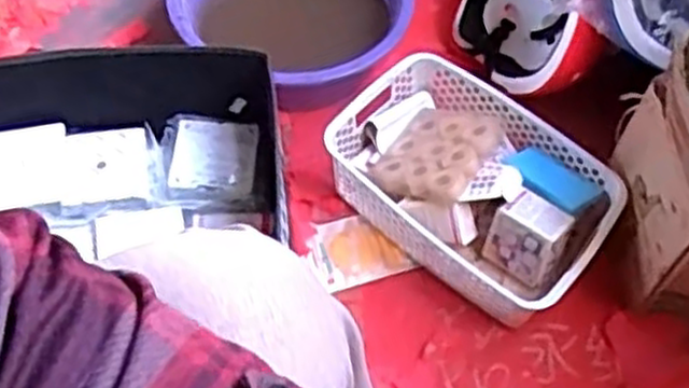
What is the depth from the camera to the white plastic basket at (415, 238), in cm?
90.5
